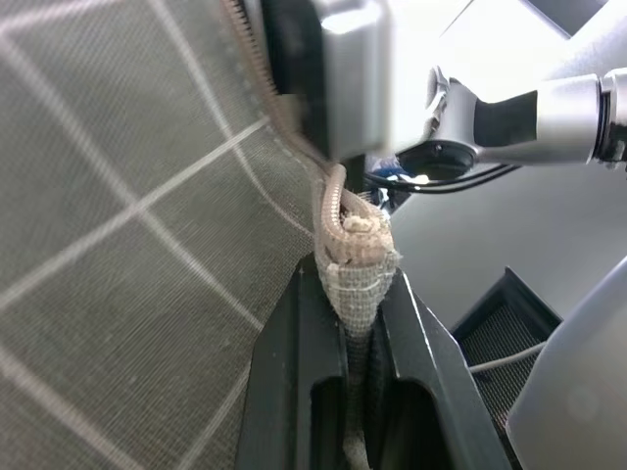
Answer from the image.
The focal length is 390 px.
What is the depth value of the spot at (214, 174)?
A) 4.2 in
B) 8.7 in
A
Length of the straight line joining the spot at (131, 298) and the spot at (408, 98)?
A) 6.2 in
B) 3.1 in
B
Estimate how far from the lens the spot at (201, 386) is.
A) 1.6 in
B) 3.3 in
B
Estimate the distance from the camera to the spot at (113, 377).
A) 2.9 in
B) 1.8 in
A
